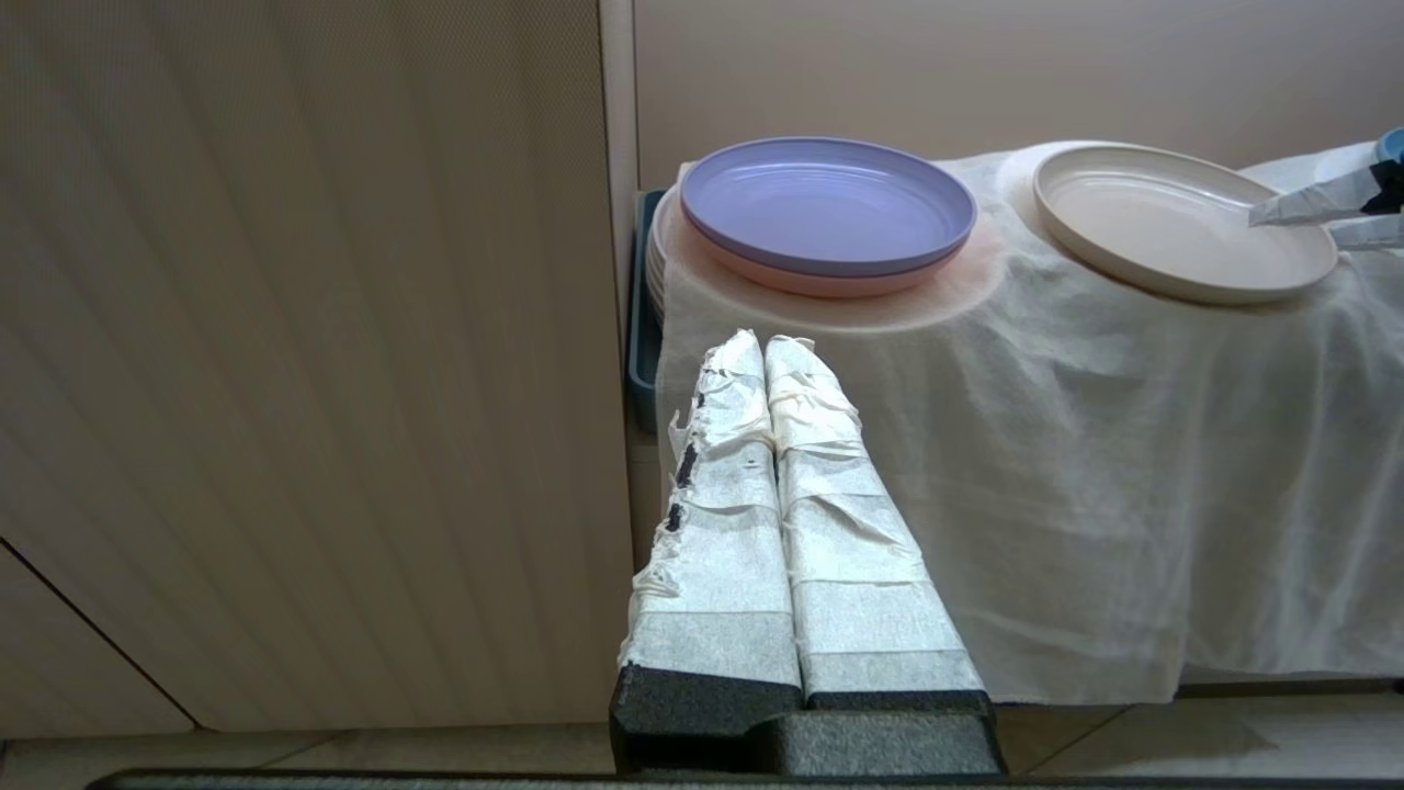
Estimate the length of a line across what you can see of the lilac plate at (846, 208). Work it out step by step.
True size ≈ 19.8 cm
Edge pixels: (681, 196), (976, 218)
Apparent size = √((976 - 681)² + (218 - 196)²) = 296 px
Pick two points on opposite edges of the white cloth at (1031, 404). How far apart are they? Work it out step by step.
True size ≈ 43.0 cm
Edge pixels: (1031, 149), (1031, 700)
Apparent size = 700 - 149 = 551 px
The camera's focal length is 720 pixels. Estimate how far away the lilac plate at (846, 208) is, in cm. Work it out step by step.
Depth = focal length × true size / apparent size = 720 × 19.8 / 296 = 48.2 cm
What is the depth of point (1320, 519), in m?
0.507
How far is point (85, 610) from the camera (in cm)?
54.3
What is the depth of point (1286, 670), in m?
0.574
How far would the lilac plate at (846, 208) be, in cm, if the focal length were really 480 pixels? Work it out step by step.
Depth = focal length × true size / apparent size = 480 × 19.8 / 296 = 32.1 cm
